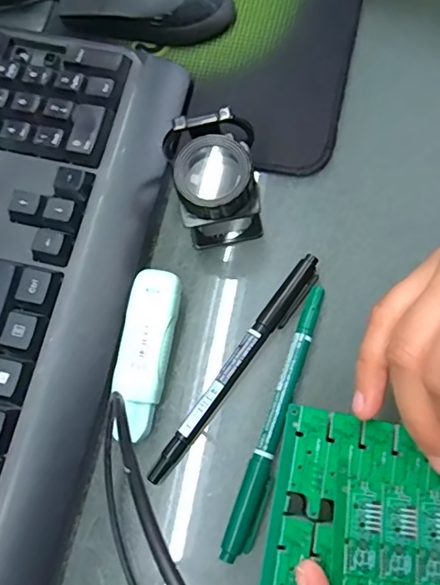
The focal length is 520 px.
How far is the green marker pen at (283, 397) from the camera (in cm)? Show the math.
Edges: (323, 287), (231, 563)
True size across the view ≈ 14.4 cm
Size in pixels = sqrt((323 - 231)^2 + (563 - 287)^2) = 291 px
Depth = focal length * true size / size in pixels = 520 * 14.4 / 291 = 25.7 cm
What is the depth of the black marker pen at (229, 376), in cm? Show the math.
Edges: (317, 257), (152, 484)
True size across the view ≈ 14.4 cm
Size in pixels = sqrt((317 - 152)^2 + (484 - 257)^2) = 281 px
Depth = focal length * true size / size in pixels = 520 * 14.4 / 281 = 26.6 cm
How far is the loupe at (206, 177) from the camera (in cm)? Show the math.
Edges: (202, 114), (230, 244)
True size across the view ≈ 7.0 cm
Size in pixels = sqrt((230 - 202)^2 + (244 - 114)^2) = 133 px
Depth = focal length * true size / size in pixels = 520 * 7.0 / 133 = 27.4 cm
